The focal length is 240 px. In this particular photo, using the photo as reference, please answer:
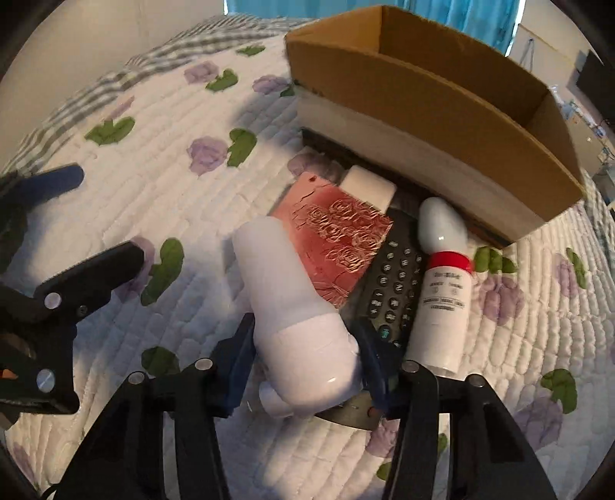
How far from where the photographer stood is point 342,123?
0.492ft

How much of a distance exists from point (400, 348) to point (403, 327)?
0.013 metres

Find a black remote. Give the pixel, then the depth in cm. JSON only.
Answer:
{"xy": [396, 285], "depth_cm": 14.4}

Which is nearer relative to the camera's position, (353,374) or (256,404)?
(353,374)

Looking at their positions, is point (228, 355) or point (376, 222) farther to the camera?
point (376, 222)

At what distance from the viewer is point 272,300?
10.6 centimetres

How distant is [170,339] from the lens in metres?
0.127

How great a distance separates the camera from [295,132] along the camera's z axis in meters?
0.205

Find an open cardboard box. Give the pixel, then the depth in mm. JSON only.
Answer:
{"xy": [422, 99], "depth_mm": 99}

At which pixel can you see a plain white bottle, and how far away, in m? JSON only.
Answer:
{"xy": [295, 319], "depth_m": 0.095}

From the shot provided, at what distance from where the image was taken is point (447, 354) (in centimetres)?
11.1

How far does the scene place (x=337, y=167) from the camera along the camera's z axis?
191 millimetres

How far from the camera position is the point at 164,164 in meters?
0.163

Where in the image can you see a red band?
[450,261]

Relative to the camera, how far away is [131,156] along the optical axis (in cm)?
13.8

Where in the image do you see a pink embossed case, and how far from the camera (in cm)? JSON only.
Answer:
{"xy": [337, 239], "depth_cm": 14.8}

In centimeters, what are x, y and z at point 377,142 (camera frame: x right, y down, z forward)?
(4.9, -8.2, 14.8)

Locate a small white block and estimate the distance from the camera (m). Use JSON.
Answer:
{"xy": [369, 186], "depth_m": 0.169}

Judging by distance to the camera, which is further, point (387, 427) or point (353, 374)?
point (387, 427)

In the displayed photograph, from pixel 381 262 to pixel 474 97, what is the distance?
120 millimetres

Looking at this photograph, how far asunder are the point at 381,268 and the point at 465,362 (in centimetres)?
9.2

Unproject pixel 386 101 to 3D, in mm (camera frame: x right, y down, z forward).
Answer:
(47, -94, 114)

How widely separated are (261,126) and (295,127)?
3.3 cm
